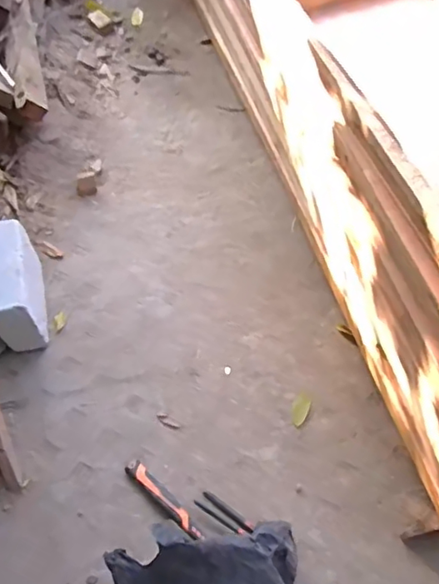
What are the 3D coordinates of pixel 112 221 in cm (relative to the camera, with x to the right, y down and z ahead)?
(-31.9, -20.2, 173.0)

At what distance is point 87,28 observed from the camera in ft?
7.27

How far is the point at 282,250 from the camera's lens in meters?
1.69

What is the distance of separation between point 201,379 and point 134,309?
290 mm

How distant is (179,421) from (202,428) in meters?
0.06

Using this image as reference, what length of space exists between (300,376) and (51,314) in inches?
27.02

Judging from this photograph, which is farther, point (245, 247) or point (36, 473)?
point (245, 247)

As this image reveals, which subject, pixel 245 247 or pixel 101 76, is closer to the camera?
pixel 245 247

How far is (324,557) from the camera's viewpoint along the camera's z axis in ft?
3.88

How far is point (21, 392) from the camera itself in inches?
55.59

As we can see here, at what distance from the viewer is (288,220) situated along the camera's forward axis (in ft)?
5.78

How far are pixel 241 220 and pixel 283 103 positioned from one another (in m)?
0.38

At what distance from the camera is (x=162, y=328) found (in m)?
1.52

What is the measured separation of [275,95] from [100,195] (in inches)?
23.92

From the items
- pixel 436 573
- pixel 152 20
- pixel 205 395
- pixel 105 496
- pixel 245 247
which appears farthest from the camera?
pixel 152 20

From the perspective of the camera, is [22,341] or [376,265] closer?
[376,265]

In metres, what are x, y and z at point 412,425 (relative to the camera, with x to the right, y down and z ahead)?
(0.419, 0.290, 1.176)

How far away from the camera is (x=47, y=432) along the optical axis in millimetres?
1362

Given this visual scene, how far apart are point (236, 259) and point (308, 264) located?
209 mm

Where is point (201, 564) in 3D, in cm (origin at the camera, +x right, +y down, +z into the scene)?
(-3.3, 48.8, 95.4)

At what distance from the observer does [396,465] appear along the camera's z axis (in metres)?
1.28

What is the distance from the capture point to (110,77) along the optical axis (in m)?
2.08

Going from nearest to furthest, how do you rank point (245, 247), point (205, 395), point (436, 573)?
1. point (436, 573)
2. point (205, 395)
3. point (245, 247)
